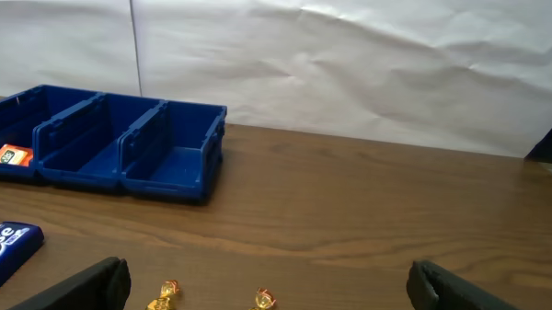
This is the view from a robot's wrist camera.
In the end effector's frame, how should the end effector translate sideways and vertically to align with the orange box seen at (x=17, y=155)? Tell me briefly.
Move the gripper 33.3 cm left and 9.4 cm down.

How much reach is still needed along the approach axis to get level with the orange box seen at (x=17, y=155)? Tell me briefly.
26.7 cm from the fingertips.

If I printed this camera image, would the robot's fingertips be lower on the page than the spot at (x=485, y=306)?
No.

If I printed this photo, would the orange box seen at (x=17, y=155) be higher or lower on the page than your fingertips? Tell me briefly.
The orange box seen at (x=17, y=155) is higher in the photo.

